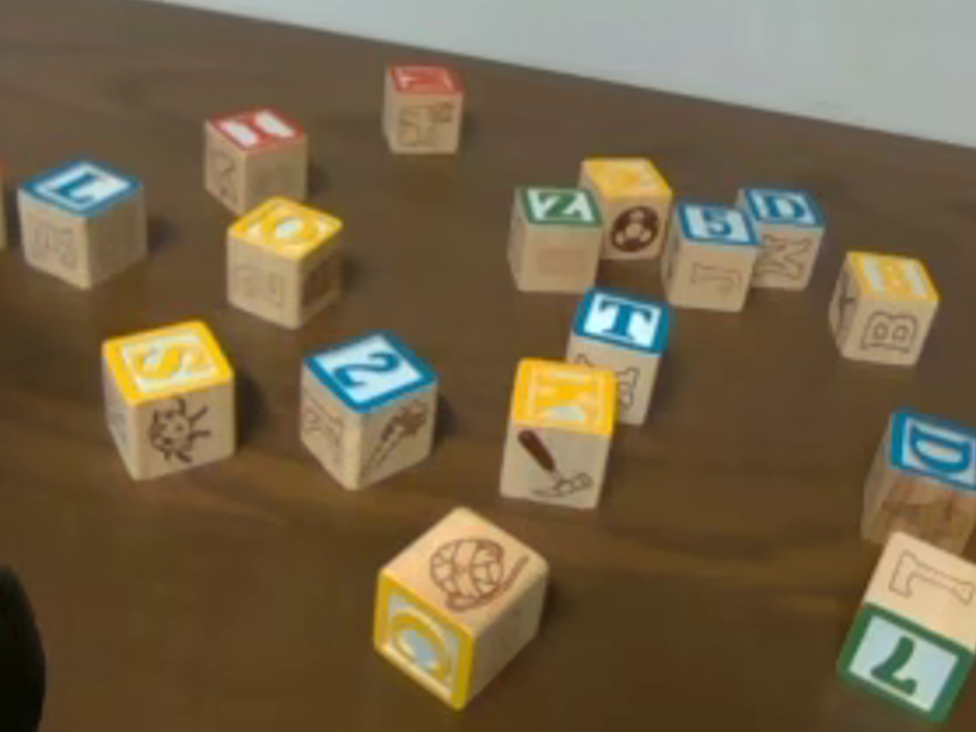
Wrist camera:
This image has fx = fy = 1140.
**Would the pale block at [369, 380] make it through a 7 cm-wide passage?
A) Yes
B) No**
A

